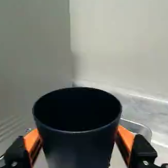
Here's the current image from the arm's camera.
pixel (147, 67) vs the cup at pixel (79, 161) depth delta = 9 inches
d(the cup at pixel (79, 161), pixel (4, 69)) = 8 inches
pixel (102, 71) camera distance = 15 inches
